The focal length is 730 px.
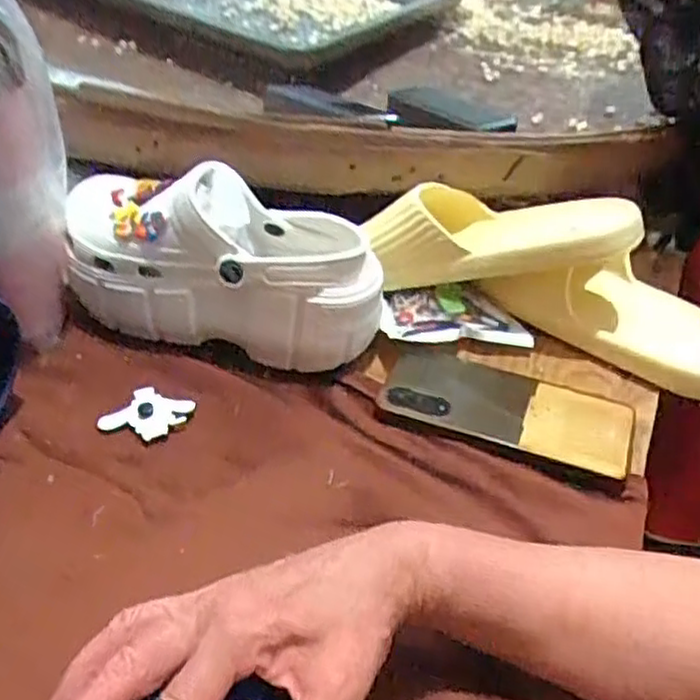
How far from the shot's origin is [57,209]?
504mm

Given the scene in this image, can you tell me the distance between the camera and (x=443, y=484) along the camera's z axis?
0.444 meters

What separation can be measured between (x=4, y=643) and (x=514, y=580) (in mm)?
251

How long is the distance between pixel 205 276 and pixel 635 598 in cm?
31.9

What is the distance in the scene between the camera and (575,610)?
0.327 m

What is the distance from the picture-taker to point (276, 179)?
57.8cm

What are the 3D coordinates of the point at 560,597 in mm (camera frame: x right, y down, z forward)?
(95, 112, 328)

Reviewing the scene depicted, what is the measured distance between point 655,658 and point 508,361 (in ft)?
0.768

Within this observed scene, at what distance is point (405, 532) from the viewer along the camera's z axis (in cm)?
33.4

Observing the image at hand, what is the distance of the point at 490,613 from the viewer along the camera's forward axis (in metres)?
0.322

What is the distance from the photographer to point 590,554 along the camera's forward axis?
35.1cm

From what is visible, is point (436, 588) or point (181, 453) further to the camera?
point (181, 453)

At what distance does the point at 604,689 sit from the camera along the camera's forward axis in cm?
33.2

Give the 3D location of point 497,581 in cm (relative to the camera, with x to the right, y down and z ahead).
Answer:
(6.6, 10.4, 32.5)

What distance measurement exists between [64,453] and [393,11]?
30.52 inches

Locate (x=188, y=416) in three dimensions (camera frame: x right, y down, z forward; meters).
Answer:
(-0.105, 0.043, 0.472)

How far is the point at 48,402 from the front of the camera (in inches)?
19.11

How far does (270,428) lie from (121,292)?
0.481ft

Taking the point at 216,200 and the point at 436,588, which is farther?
the point at 216,200

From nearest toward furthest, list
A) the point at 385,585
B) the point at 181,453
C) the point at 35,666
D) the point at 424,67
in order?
the point at 385,585, the point at 35,666, the point at 181,453, the point at 424,67

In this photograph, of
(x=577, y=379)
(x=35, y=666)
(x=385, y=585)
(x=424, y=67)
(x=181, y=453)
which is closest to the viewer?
(x=385, y=585)

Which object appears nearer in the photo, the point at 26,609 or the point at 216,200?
the point at 26,609

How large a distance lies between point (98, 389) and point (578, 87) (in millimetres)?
640
